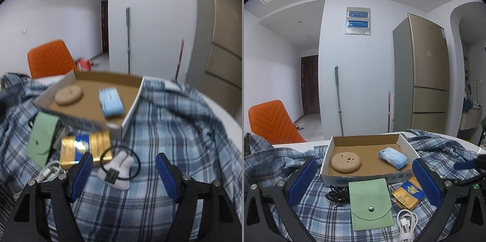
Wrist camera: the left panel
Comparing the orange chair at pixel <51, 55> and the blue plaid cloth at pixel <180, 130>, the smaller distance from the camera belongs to the blue plaid cloth.
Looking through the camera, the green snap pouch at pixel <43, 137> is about 6.7 in away.
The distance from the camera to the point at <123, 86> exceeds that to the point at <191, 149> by 5.5 in.
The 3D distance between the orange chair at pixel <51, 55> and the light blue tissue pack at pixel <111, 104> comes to 34.2 in.
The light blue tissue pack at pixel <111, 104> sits 9.0 in from the camera.
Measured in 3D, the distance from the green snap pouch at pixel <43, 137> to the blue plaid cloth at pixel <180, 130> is 10.5 in.
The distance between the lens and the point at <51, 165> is 6.2 in.
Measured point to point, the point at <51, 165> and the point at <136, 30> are 52.9 in apart.
